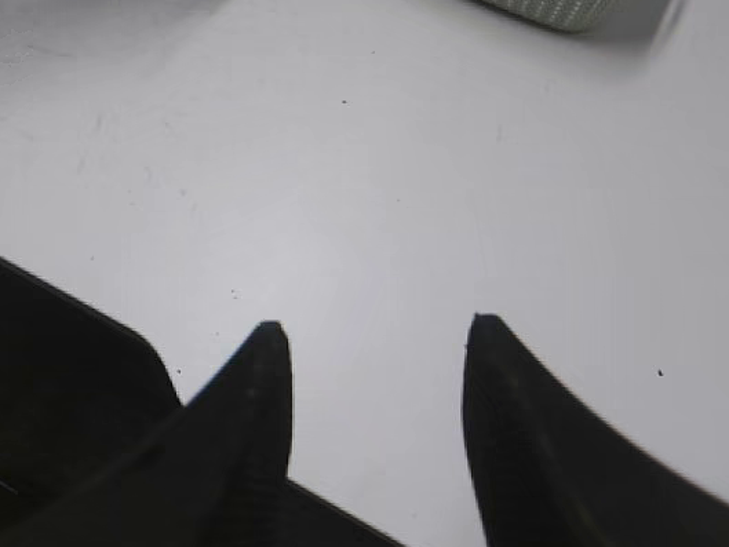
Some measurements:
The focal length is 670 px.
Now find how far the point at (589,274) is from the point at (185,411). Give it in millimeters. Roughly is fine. Approx. 318 mm
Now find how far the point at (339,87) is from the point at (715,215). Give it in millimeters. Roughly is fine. Approx. 239 mm
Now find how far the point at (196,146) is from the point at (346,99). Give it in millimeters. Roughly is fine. Approx. 95 mm
